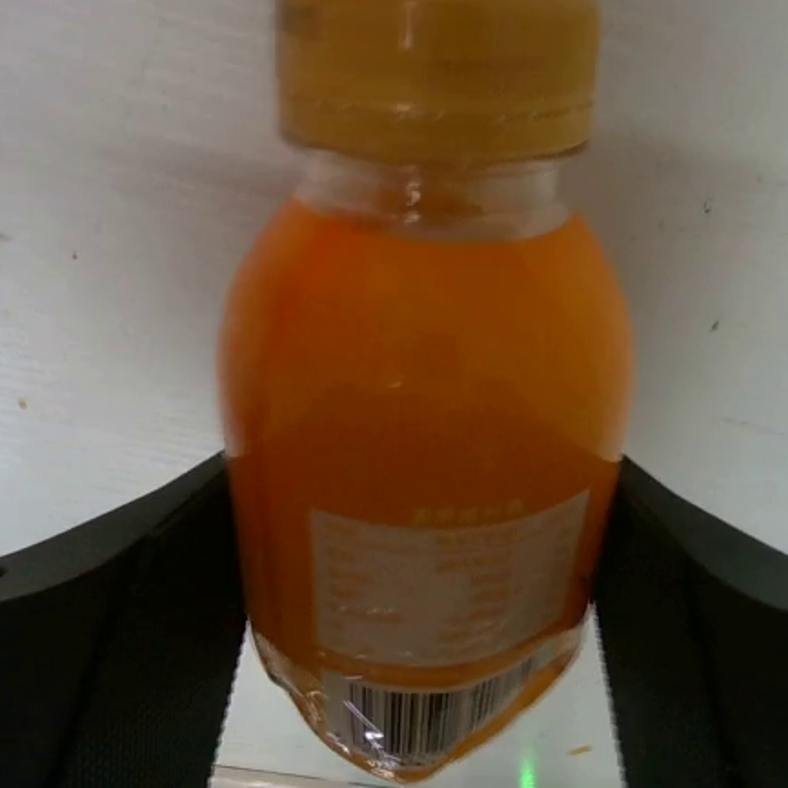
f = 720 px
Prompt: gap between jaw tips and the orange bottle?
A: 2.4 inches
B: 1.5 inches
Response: A

